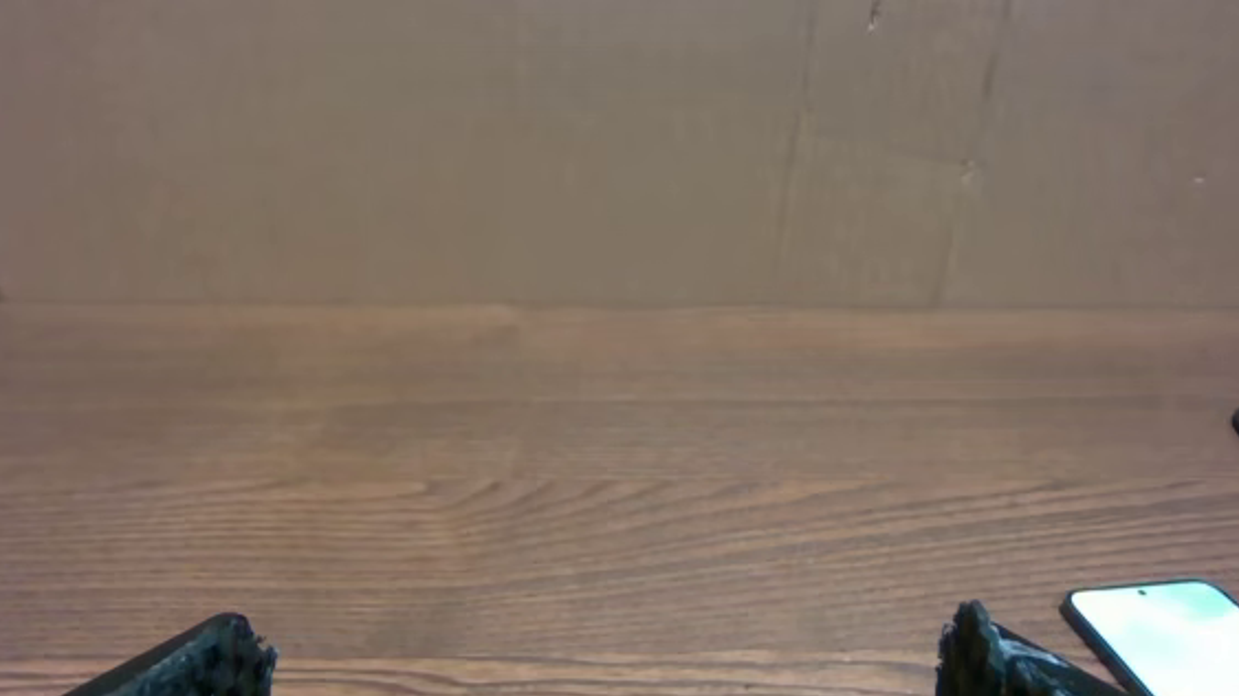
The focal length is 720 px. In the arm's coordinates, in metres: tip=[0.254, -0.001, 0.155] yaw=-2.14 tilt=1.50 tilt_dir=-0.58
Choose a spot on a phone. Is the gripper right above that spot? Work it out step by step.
Phone: pixel (1171, 635)
Where the gripper would land: below the picture
Gap right in the picture ≈ 0.248 m
Gap up in the picture ≈ 0.145 m
Picture right, in the arm's axes = (cos(yaw), sin(yaw)) = (cos(-2.14), sin(-2.14)) = (-0.539, -0.842)
Picture up, in the arm's axes = (-sin(yaw), cos(yaw)) = (0.842, -0.539)
Move = gap right × picture right + gap up × picture up = 0.248 × (-0.539, -0.842) + 0.145 × (0.842, -0.539) = (-0.012, -0.287) m
Goal = tip + move = (0.254, -0.001) + (-0.012, -0.287) = (0.242, -0.288) m
Length of the move = √((-0.012)² + (-0.287)²) = 0.287 m
Lined up (within 0.02 m)? 0.287 ≥ 0.02, so no
